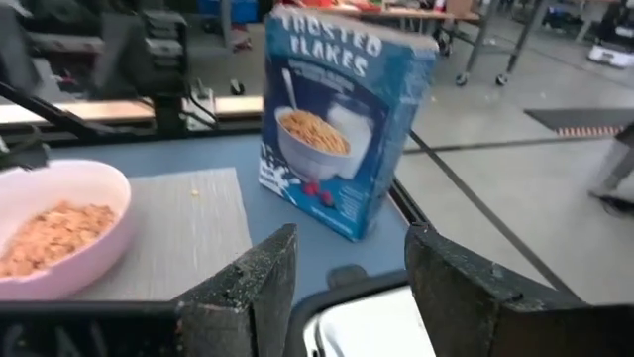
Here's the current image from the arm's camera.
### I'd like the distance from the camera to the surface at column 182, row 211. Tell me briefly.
Somewhere near 0.470 meters.

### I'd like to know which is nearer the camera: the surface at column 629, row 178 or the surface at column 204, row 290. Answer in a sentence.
It's the surface at column 204, row 290.

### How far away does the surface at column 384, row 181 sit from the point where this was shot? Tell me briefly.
Around 0.399 meters.

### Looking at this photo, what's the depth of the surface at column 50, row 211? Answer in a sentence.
Its depth is about 0.390 meters.

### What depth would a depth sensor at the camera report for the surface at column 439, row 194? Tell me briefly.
Looks like 1.857 meters.

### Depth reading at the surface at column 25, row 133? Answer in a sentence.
Its depth is about 0.544 meters.

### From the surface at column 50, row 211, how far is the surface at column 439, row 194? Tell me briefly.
1.797 meters

